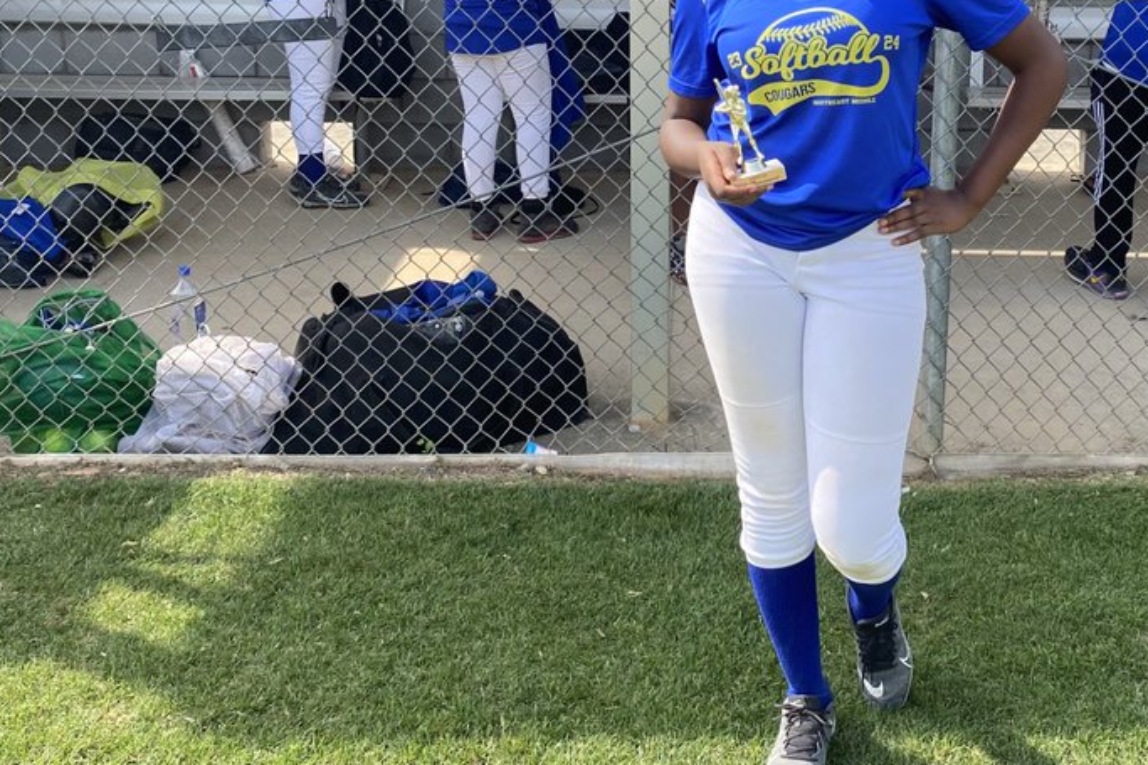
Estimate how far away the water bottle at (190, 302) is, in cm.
501.4
